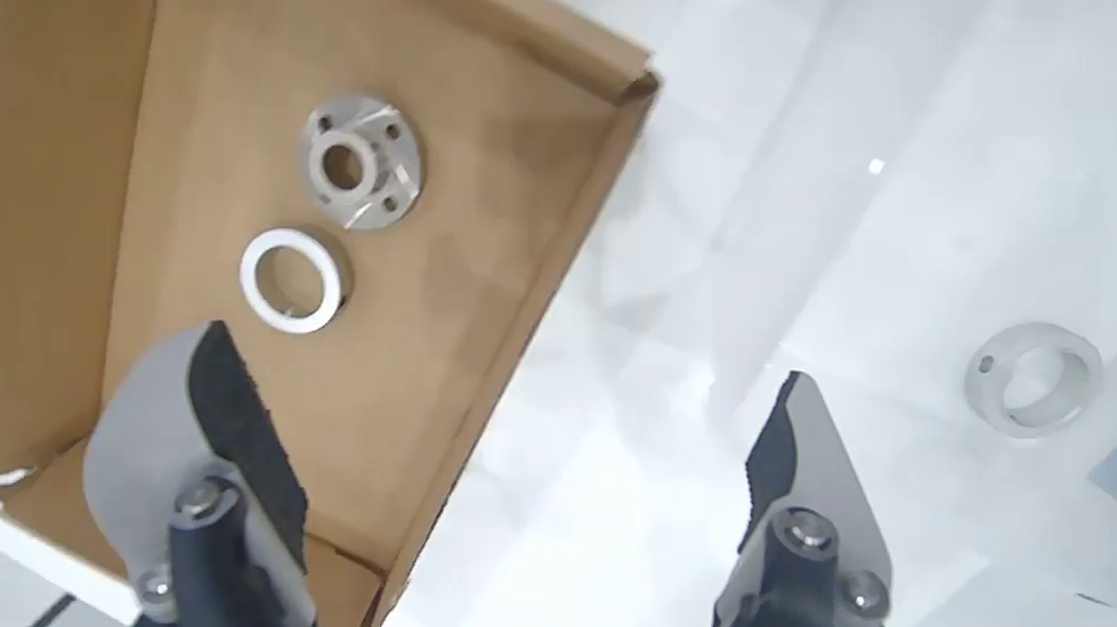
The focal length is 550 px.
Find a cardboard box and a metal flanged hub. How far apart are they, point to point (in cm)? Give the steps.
Cardboard box: pixel (435, 120), depth ≈ 22.5 cm
Metal flanged hub: pixel (363, 159), depth ≈ 21.6 cm
Difference in the image plane ≈ 3.4 cm
Depth difference = 22.5 − 21.6 = 0.9 cm
Distance = √(difference in the image plane² + depth difference²) = √(3.4² + 0.9²) = 3.5 cm
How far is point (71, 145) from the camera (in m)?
0.227
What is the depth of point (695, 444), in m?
0.268
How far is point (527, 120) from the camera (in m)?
0.219
